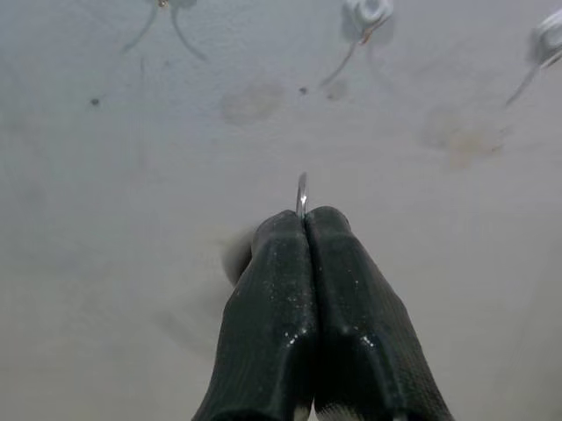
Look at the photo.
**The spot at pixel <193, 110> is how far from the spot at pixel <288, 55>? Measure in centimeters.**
12.1 centimeters

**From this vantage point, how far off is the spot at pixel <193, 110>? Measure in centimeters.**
39.7 centimeters

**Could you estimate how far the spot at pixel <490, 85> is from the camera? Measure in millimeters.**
415 millimeters

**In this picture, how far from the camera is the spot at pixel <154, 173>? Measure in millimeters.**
424 millimeters

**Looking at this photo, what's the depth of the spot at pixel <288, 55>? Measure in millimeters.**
382 millimeters

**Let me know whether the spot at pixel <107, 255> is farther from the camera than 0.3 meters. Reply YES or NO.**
YES

